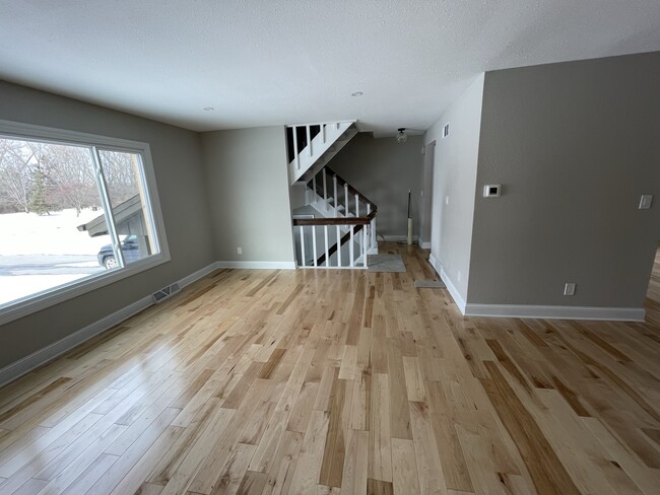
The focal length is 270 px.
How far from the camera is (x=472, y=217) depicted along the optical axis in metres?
2.71

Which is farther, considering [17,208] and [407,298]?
[407,298]

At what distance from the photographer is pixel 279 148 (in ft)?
14.1

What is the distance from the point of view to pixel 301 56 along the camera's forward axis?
1972mm

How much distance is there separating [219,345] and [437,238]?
3.61 m

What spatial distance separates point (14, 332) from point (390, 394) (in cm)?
301

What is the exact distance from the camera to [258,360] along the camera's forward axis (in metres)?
2.29

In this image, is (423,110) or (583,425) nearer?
(583,425)

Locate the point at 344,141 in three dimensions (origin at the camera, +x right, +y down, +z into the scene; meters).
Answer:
(0.26, -1.89, 4.77)

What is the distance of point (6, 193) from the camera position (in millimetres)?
2217

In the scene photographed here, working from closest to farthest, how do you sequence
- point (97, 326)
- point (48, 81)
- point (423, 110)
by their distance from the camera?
point (48, 81) < point (97, 326) < point (423, 110)

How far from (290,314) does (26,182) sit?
2686mm

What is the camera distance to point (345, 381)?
2.00m

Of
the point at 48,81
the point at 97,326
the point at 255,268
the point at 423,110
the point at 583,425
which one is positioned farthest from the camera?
the point at 255,268

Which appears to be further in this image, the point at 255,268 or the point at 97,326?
the point at 255,268

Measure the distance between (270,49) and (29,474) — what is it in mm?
2862

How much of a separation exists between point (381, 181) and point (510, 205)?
13.2 feet

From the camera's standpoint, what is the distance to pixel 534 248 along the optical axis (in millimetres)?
2645

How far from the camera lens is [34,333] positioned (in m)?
2.30

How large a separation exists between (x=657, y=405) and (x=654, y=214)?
1.72 metres

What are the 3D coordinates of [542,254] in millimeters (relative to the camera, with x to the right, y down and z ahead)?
(2104, 65, 2646)

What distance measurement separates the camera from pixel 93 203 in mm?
2896

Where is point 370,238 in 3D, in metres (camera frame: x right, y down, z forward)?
(0.79, -0.17, 5.24)
